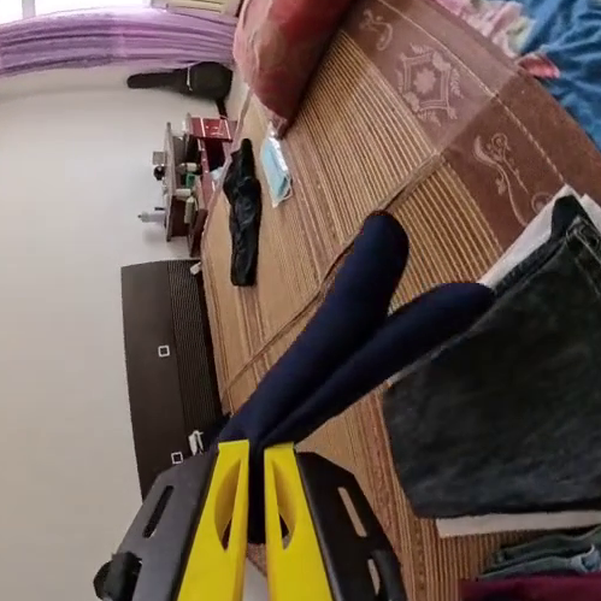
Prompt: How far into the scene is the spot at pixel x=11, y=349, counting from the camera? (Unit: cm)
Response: 194.1 cm.

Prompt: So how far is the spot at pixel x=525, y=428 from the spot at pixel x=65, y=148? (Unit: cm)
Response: 391.2 cm.

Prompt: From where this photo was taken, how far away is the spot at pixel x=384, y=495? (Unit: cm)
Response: 66.3 cm.

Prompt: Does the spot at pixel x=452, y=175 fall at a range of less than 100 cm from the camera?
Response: Yes.

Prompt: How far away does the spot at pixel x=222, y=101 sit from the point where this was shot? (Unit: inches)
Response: 148.0 in.

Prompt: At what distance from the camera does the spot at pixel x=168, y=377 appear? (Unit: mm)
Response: 2318 mm.

